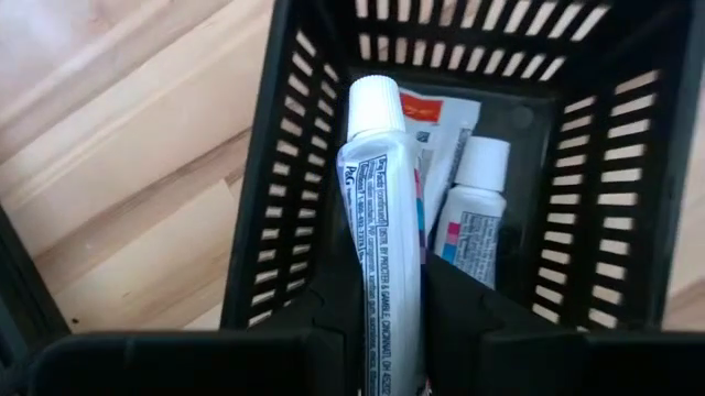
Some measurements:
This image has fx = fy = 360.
The camera sees the spot at (185, 215) at a depth of 6.2 inches.
Seen from the camera, the white packet near (442, 121) lies at a depth of 5.5 inches.
For the spot at (590, 157) versus the white tube near (384, 230), the deeper object is the spot at (590, 157).
Between the spot at (509, 293) and the spot at (230, 300), the one lying at greater depth is the spot at (509, 293).
The spot at (481, 157) sits 4.7 inches from the camera.
Between the spot at (495, 157) and the spot at (511, 149), the one that lies farther from the camera is the spot at (511, 149).
